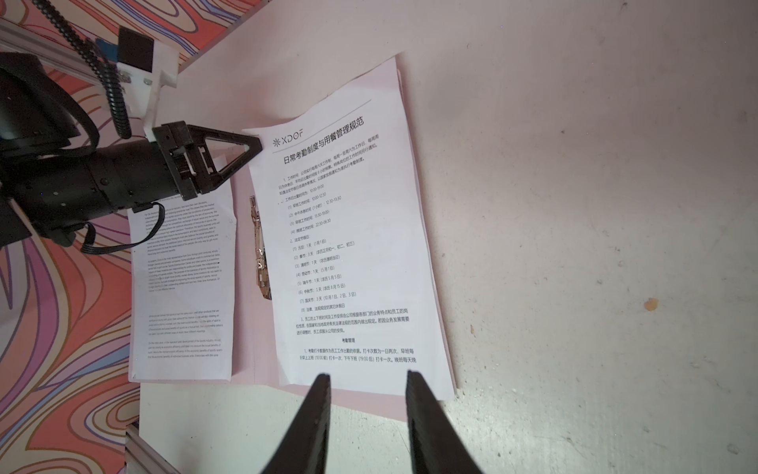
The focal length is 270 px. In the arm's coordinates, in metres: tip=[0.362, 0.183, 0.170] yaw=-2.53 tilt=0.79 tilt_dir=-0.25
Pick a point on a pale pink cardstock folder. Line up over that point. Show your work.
Pale pink cardstock folder: at (254, 336)
Where the gripper would land: (463, 316)
Gap right in the image ≈ -0.286 m
Gap up in the image ≈ -0.053 m
Image right, in the arm's axes = (cos(yaw), sin(yaw)) = (cos(-2.53), sin(-2.53)) = (-0.819, -0.574)
Image up, in the arm's axes = (-sin(yaw), cos(yaw)) = (0.574, -0.819)
Move = gap right × image right + gap up × image up = -0.286 × (-0.819, -0.574) + (-0.053) × (0.574, -0.819) = (0.204, 0.208) m
New position = tip + move = (0.362, 0.183) + (0.204, 0.208) = (0.566, 0.391) m
Distance to move = √(0.204² + 0.208²) = 0.291 m
Lined up before moving (within 0.02 m)? 0.291 ≥ 0.02, so no
